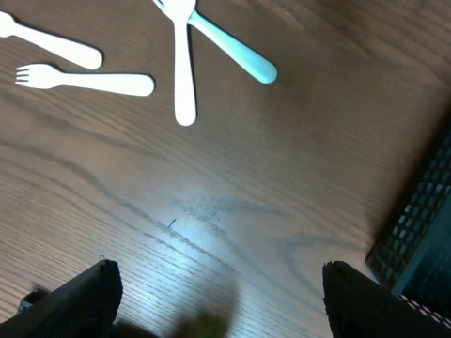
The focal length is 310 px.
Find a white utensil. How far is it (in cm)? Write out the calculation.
Position in the image: (38, 75)
Edge pixels: (15, 74), (154, 84)
Size in pixels = sqrt((154 - 15)^2 + (84 - 74)^2) = 139 px
Physical size: about 16.1 cm
Distance from the camera = focal length * physical size / size in pixels = 310 * 16.1 / 139 = 35.9 cm
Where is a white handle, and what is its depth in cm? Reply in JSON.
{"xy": [81, 54], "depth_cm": 33.3}
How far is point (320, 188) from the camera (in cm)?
32.1
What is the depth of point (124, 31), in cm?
32.9
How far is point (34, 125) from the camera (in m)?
0.343
